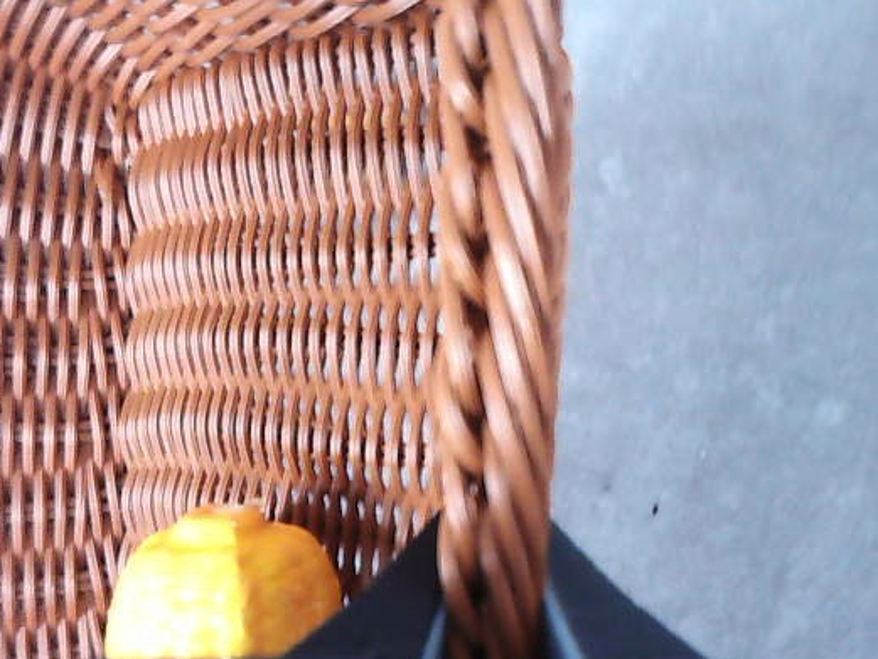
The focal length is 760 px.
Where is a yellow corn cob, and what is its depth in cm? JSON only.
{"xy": [219, 590], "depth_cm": 14.5}
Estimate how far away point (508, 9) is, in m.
0.091
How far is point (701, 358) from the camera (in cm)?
35.3
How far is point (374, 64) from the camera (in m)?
0.184
